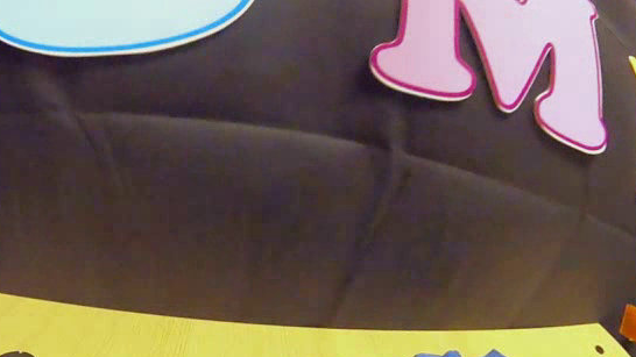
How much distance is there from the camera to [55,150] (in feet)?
0.976

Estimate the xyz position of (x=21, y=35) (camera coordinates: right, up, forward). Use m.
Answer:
(-0.240, 0.171, 0.238)

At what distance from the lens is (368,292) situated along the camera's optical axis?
0.379m

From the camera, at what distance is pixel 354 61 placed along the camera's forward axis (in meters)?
0.309

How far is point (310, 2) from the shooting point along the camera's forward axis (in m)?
0.295

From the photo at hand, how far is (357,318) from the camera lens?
1.281 ft

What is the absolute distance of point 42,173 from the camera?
11.81 inches

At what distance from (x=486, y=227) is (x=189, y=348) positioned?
336 mm

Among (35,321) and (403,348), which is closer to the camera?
(35,321)

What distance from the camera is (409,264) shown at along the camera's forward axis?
373mm

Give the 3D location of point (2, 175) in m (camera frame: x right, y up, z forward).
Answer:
(-0.320, 0.023, 0.288)

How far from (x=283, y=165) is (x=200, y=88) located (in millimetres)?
106

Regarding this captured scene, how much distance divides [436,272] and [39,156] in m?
0.436

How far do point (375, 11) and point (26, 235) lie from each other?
43.9 centimetres

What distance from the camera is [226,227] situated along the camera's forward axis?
35.0 cm

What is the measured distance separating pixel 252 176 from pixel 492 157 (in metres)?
0.232

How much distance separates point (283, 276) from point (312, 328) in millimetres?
80

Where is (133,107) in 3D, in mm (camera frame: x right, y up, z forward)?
(-157, 79, 300)

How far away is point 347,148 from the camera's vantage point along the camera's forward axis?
328 mm
